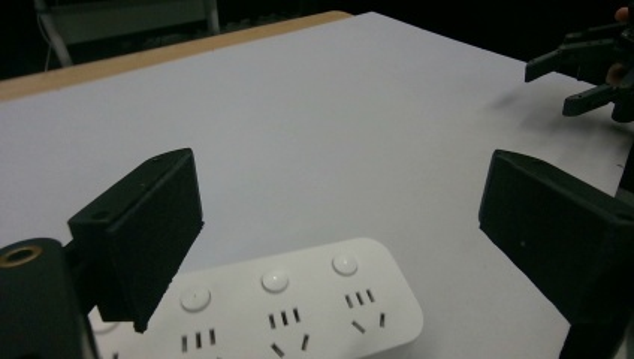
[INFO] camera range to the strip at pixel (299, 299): 17.4cm
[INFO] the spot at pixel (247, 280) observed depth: 18.0cm
